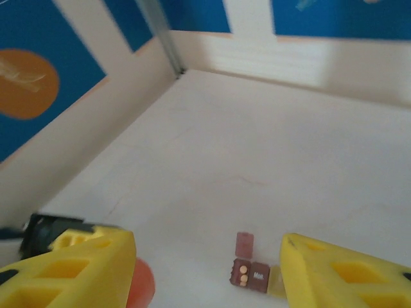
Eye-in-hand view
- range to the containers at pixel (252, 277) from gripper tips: 33 centimetres
